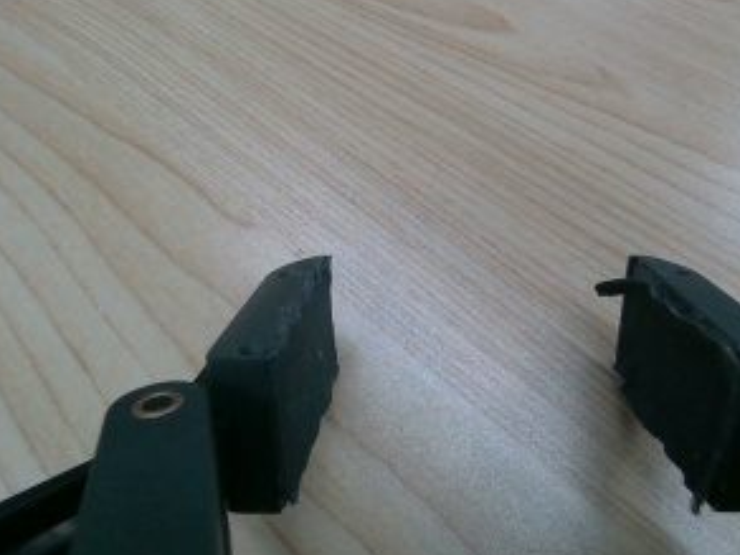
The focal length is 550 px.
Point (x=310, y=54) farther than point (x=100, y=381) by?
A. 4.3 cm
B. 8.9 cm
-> A
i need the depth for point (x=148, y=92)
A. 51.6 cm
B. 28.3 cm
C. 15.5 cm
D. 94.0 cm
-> C
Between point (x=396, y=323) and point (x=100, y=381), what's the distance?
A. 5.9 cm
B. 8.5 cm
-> A
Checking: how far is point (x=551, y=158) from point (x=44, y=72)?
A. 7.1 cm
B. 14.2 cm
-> B
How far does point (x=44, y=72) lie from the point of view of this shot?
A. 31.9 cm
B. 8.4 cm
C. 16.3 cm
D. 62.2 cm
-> C
